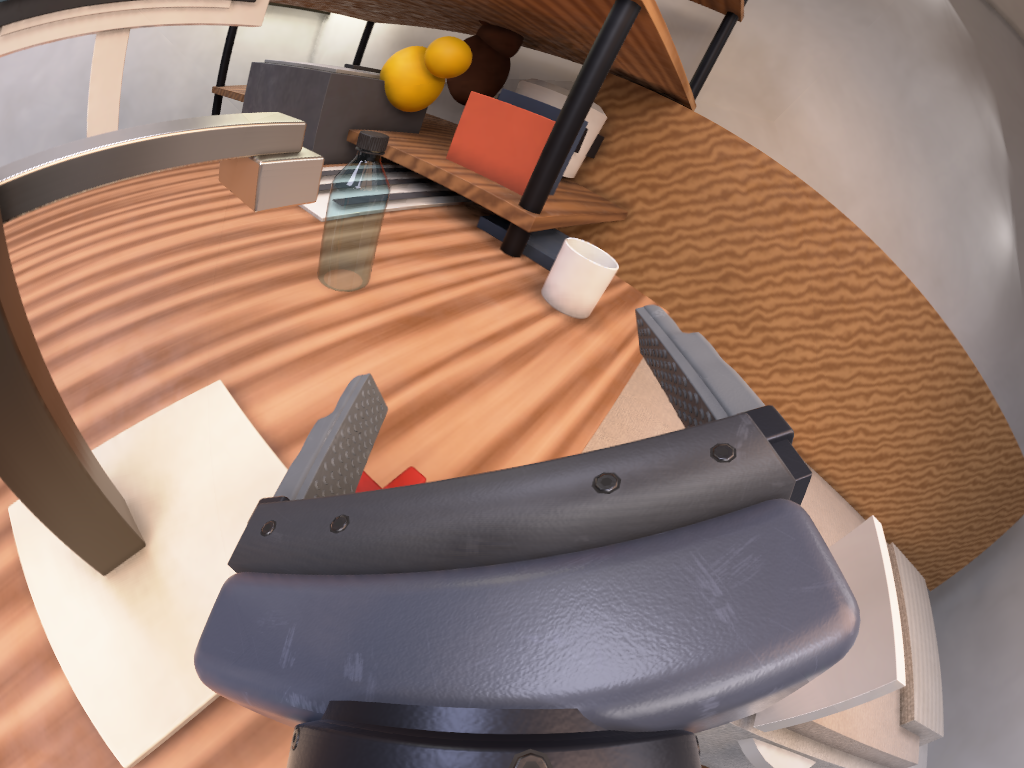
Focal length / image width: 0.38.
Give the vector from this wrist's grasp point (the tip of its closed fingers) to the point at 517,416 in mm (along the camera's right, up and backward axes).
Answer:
(9, -41, -219)

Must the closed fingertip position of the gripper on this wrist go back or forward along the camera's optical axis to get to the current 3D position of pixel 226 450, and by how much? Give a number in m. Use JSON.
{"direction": "forward", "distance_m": 0.060}

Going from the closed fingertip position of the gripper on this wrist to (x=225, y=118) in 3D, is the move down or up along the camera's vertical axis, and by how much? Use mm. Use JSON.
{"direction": "up", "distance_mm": 123}

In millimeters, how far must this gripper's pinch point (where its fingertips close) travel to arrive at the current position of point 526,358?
297

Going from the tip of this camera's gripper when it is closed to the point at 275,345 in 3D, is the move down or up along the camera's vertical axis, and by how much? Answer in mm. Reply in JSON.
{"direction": "up", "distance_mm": 27}

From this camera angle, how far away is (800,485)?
6.2 cm

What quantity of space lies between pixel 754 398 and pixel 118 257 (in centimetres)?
61.9

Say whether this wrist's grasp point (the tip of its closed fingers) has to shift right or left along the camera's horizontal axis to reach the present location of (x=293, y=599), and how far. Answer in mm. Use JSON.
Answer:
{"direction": "left", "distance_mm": 33}

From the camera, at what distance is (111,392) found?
19.9 centimetres

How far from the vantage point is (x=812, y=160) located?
0.88m

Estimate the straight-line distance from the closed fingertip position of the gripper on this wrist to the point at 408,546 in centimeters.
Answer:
10.4

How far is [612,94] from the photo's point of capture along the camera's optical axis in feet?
3.06

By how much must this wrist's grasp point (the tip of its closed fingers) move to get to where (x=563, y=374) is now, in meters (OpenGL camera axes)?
(0.065, 0.002, -0.301)

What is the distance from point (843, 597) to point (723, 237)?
1193 mm

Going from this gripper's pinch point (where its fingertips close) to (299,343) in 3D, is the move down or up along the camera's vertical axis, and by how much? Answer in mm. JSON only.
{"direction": "up", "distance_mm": 29}

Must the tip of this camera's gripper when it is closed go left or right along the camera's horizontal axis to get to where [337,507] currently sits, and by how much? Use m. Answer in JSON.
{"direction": "left", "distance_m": 0.032}

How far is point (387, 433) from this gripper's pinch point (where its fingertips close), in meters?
0.18

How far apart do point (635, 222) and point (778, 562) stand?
1.22 meters

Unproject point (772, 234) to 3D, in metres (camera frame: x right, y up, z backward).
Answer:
(0.749, 0.430, -0.883)

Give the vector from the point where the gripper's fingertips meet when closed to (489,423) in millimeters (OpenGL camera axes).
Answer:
(-17, -45, -198)
